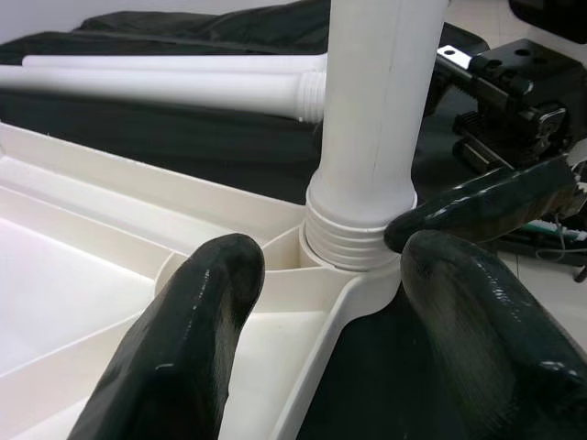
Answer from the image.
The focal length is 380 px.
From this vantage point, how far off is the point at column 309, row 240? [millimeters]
198 millimeters.
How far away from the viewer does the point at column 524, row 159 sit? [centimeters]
15.9 centimeters.
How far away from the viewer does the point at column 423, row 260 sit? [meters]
0.089 meters.
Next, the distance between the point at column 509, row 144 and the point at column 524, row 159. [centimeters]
1.3 centimeters.
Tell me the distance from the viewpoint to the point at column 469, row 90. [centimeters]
18.1 centimeters.
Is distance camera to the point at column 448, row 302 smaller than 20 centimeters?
Yes.
